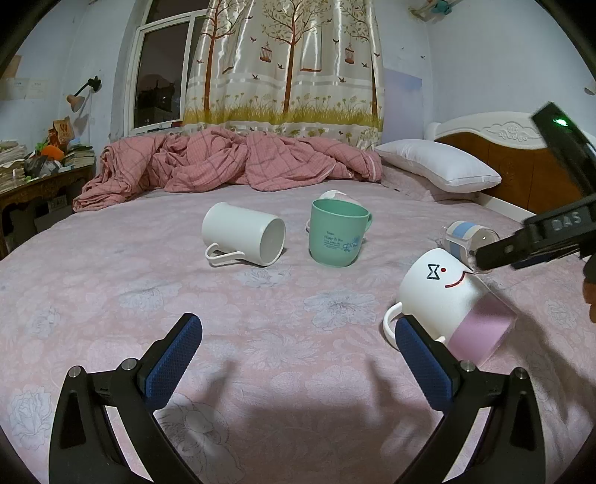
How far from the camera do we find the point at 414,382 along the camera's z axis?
0.456 feet

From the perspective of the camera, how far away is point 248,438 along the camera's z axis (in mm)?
101

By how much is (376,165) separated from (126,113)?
1.764 metres

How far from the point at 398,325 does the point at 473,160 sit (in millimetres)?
1084

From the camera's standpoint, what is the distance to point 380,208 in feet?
2.194

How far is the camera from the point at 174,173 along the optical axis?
2.932 ft

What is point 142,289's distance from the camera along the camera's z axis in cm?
24.1

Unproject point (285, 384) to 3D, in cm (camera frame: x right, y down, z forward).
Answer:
(-0.8, 9.9, 14.7)

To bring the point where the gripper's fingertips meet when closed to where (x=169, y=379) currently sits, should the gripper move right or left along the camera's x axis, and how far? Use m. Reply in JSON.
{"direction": "left", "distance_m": 0.048}

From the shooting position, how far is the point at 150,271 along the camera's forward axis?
0.942 ft

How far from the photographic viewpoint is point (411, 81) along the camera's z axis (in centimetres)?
114.3

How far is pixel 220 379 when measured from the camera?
14.5 centimetres

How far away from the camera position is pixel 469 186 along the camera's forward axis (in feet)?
2.446

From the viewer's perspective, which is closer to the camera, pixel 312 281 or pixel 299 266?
pixel 312 281

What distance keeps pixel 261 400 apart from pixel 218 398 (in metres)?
0.031

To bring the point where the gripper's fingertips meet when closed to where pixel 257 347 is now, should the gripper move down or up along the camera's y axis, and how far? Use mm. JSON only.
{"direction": "down", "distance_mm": 50}

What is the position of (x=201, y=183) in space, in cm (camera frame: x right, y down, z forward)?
(-38.9, -26.9, 85.2)

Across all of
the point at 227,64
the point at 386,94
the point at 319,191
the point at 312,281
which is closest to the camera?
the point at 312,281

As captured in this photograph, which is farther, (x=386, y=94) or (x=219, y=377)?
(x=386, y=94)

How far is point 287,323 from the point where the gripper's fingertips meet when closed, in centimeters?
9.5

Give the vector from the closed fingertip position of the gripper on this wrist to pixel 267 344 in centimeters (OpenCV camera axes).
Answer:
(-2.5, 4.8, 5.7)

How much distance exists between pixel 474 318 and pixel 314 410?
0.136 metres

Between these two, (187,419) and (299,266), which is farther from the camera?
(299,266)

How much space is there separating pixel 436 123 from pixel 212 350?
1751 millimetres

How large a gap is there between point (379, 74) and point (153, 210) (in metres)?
1.440

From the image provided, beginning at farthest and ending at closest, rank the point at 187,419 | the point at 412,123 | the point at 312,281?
the point at 412,123 → the point at 312,281 → the point at 187,419

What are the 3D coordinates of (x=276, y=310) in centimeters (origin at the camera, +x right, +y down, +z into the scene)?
(-2.1, 6.5, 23.7)
